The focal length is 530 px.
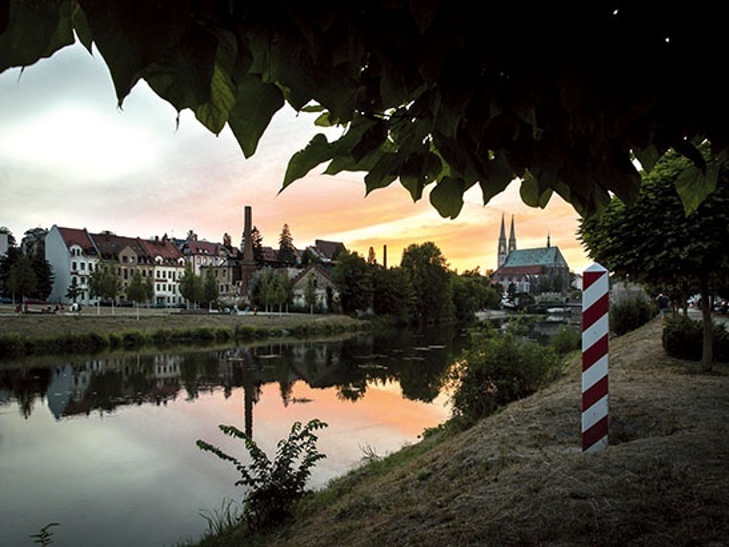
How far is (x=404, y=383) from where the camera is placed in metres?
21.4

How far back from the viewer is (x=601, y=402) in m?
4.32

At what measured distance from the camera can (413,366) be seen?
2632cm

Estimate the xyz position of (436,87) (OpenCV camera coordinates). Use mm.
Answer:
(197, -511, 1446)

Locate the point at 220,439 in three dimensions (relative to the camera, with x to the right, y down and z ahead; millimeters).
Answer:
(-3840, 4422, 13938)

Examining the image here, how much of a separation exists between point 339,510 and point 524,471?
2.32 metres

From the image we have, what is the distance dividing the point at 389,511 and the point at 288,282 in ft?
212

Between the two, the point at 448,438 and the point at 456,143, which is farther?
the point at 448,438

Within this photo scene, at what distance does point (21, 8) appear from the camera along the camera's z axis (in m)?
0.79

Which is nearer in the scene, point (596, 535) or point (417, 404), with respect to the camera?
point (596, 535)

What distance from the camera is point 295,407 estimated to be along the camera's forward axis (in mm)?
17858

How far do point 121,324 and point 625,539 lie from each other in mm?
40824

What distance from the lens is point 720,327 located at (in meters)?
9.69

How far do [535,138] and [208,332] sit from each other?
3962 centimetres

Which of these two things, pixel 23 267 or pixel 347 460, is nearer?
pixel 347 460

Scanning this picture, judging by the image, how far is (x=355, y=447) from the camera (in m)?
12.7

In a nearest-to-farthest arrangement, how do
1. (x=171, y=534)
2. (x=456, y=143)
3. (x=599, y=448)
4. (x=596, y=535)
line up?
1. (x=456, y=143)
2. (x=596, y=535)
3. (x=599, y=448)
4. (x=171, y=534)

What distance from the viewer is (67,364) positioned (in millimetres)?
26132

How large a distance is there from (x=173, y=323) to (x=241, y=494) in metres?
34.9

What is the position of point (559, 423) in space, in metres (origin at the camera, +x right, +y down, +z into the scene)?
(2.04, 1.58, 5.55)

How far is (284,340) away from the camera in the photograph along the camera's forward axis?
4219 centimetres

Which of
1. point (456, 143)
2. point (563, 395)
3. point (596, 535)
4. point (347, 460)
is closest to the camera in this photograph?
point (456, 143)

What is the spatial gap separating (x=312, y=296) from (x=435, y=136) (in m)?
60.7
